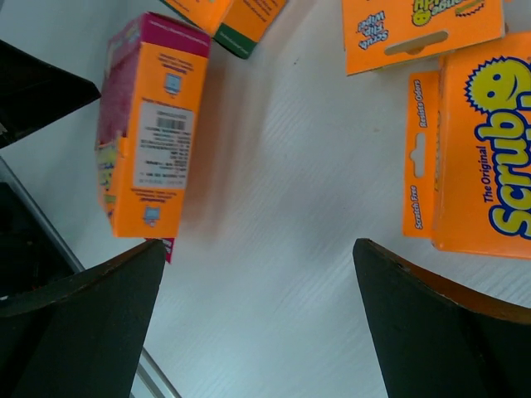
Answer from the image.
To set a sponge in the same half of the image as the box at column 155, row 70, should the robot put it in the right or left half? left
The orange pack at column 469, row 201 would linger in the frame longest under a pan in which direction, left or right? right
